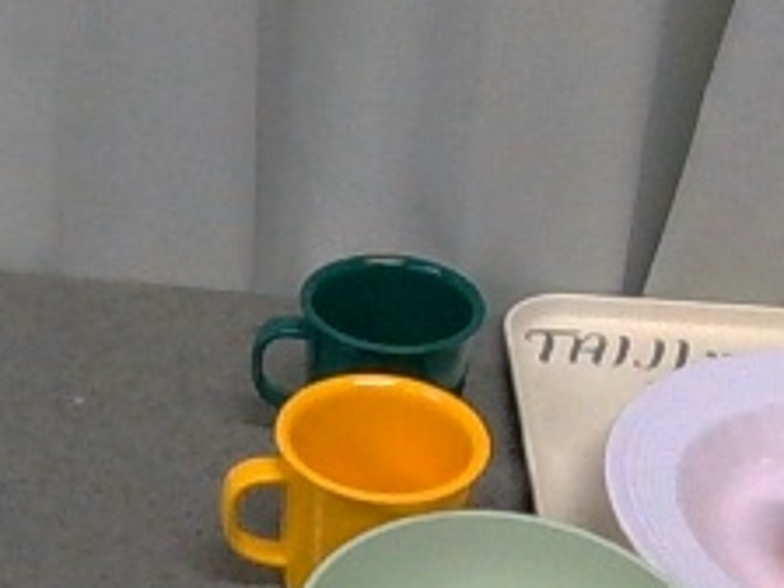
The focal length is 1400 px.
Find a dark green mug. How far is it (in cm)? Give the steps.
Position in the image: (372, 313)
Opposite edges: (256, 335), (483, 317)
Size in the image = sqrt((483 - 256)**2 + (335 - 317)**2) = 228 px
Real size ~ 9.4 cm
Depth = focal length * real size / size in the image = 1400 * 9.4 / 228 = 57.7 cm
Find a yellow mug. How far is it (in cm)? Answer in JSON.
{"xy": [372, 446], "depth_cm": 52.3}
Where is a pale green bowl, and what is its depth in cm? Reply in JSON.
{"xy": [519, 586], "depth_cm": 47.4}
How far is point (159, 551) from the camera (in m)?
0.544
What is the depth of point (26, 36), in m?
0.653
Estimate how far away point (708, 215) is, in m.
0.668
